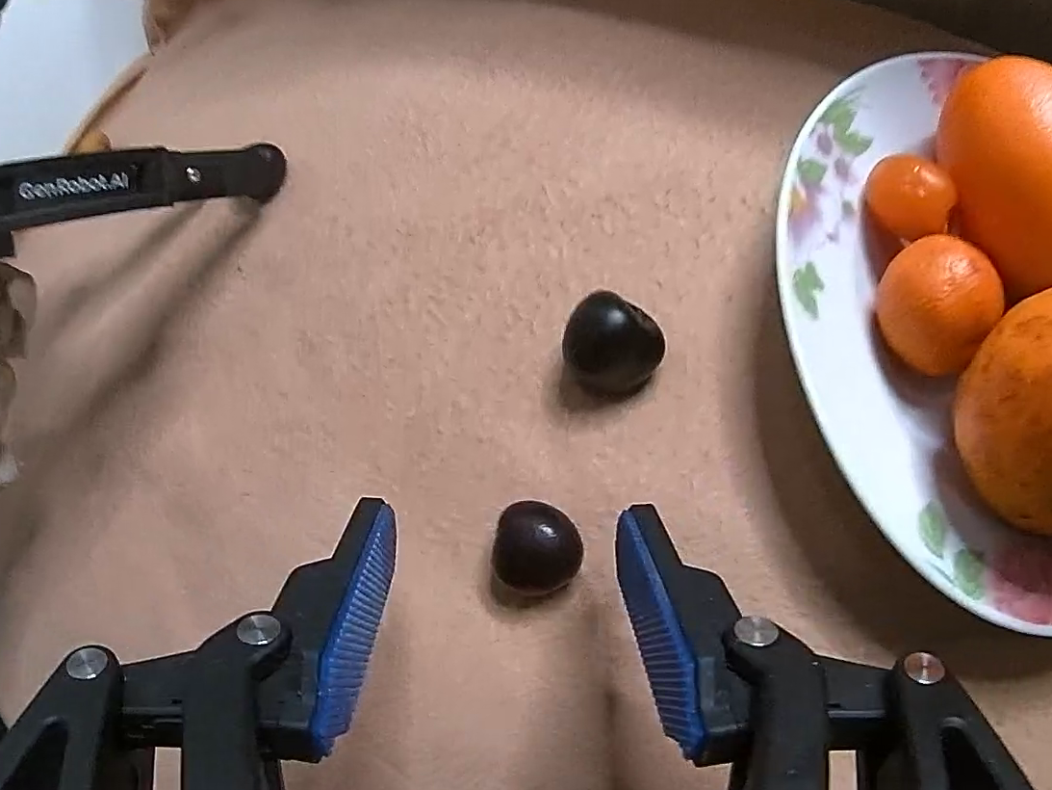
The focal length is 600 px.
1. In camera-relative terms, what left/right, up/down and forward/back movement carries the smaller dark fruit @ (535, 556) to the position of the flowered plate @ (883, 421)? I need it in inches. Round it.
3 in right / 1 in up / 1 in back
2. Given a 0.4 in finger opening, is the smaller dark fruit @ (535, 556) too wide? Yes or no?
yes
